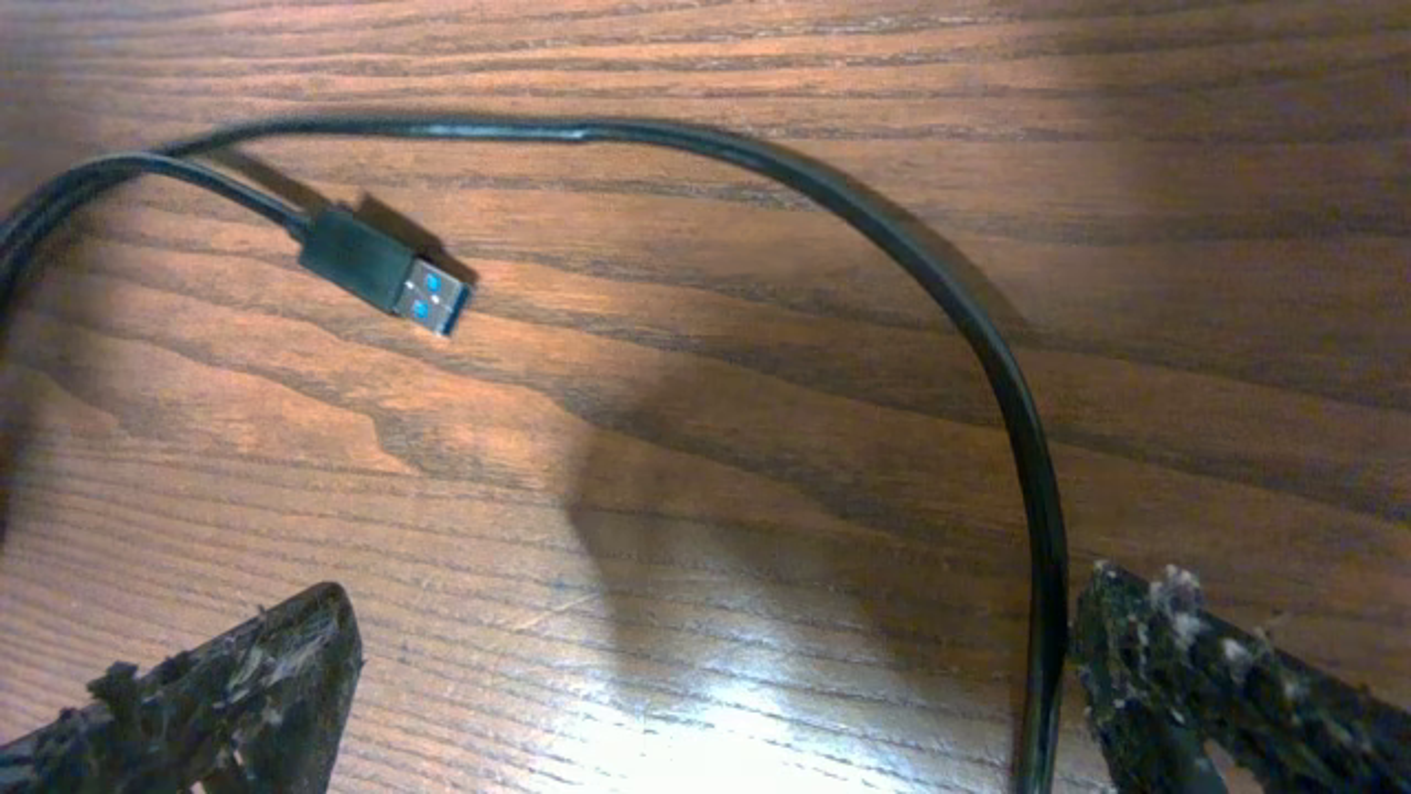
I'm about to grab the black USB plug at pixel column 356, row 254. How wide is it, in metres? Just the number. 0.014
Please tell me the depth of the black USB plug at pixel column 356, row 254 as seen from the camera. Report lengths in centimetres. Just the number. 15.6
